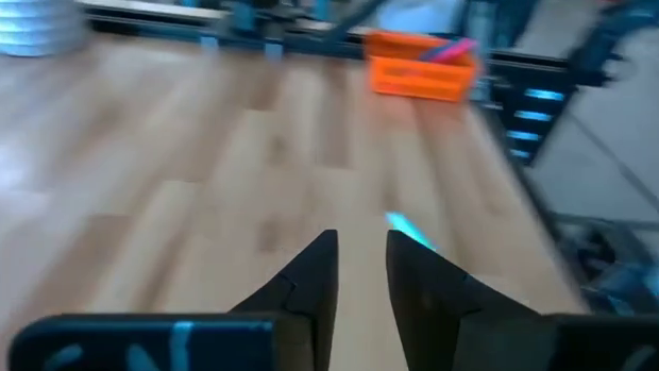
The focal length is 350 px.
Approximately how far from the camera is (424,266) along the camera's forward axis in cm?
7.8

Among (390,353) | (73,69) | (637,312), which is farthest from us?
(73,69)

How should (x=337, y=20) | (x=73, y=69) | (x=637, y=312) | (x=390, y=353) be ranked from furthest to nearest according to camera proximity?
(x=337, y=20) → (x=73, y=69) → (x=637, y=312) → (x=390, y=353)

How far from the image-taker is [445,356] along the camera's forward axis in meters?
0.06

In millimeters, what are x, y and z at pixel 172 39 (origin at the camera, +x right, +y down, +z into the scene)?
(-265, -246, 584)

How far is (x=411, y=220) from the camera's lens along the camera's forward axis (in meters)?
0.31

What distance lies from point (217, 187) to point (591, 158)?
2243 millimetres

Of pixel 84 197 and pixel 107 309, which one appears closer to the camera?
pixel 107 309

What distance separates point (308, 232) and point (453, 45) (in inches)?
15.52

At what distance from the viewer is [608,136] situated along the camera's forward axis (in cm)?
211.8

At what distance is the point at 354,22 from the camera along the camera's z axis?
0.56 metres

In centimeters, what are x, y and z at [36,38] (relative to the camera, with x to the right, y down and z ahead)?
(-40.1, -20.1, 47.7)

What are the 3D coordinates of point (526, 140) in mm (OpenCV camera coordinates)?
(382, -86, 657)

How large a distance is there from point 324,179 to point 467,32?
14.85 inches

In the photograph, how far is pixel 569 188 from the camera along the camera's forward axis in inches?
66.35

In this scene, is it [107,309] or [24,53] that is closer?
[107,309]

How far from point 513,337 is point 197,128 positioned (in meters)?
0.40

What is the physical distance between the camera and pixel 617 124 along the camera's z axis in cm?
223.5

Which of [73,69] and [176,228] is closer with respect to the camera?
[176,228]

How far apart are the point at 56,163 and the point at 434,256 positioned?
382 millimetres

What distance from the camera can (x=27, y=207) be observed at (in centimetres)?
28.8

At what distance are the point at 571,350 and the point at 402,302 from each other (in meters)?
0.05

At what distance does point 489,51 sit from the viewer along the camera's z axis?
614 millimetres
